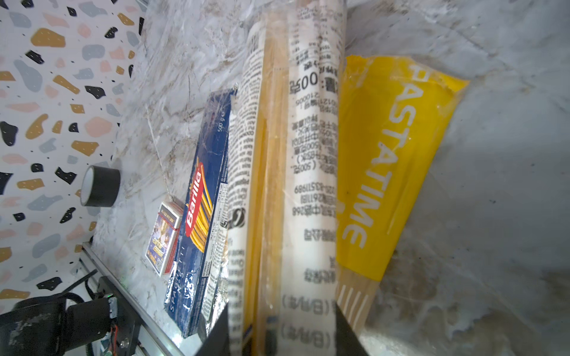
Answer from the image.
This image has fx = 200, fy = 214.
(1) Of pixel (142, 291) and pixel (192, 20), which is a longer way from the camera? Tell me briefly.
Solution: Pixel (192, 20), I'd say.
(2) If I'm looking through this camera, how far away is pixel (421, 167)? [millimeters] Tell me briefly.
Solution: It's 136mm away.
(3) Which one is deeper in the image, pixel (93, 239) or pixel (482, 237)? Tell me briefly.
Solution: pixel (93, 239)
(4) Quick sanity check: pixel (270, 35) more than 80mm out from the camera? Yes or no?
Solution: Yes.
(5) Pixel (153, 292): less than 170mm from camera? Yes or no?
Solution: No.
